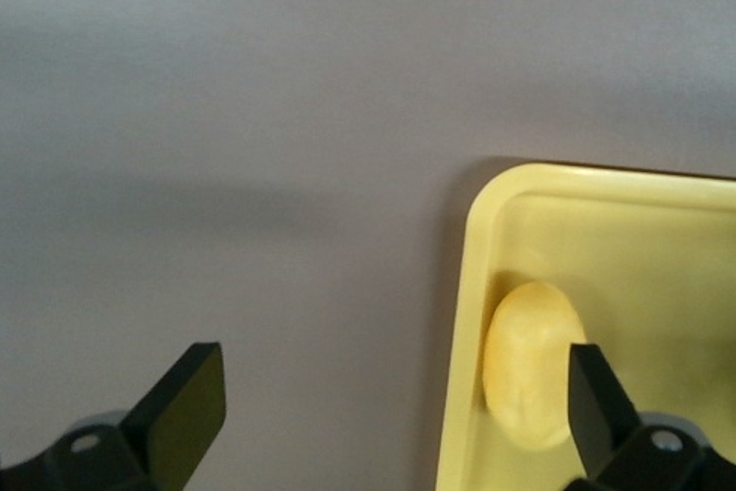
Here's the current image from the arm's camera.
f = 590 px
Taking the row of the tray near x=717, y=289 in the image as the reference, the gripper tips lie below it.
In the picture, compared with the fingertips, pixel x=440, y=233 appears higher.
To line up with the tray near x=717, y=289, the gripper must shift right.
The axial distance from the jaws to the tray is 18.9 cm.
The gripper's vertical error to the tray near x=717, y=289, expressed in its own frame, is 3.3 cm down.
